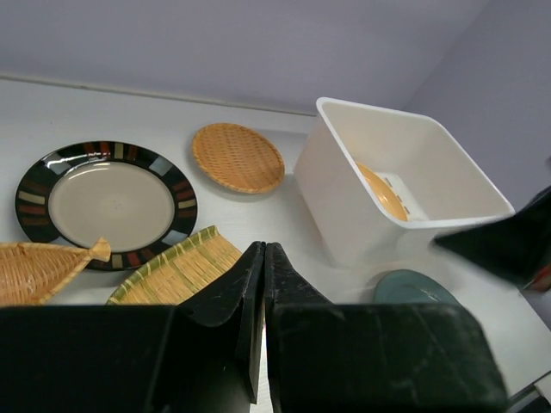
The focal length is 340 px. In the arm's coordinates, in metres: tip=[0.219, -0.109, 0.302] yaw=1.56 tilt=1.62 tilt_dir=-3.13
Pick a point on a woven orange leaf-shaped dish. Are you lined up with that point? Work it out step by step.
Woven orange leaf-shaped dish: pixel (35, 270)
Going straight down, the gripper lands at: (167, 399)
Gap right in the picture ≈ -0.166 m
Gap up in the picture ≈ 0.108 m
Picture right, in the arm's axes = (cos(yaw), sin(yaw)) = (cos(1.56), sin(1.56)) = (0.011, 1.000)
Picture up, in the arm's axes = (-sin(yaw), cos(yaw)) = (-1.000, 0.011)
Move = gap right × picture right + gap up × picture up = -0.166 × (0.011, 1.000) + 0.108 × (-1.000, 0.011) = (-0.110, -0.165) m
Goal = tip + move = (0.219, -0.109) + (-0.110, -0.165) = (0.109, -0.274) m
Length of the move = √((-0.110)² + (-0.165)²) = 0.198 m
Lined up (within 0.02 m)? 0.198 ≥ 0.02, so no
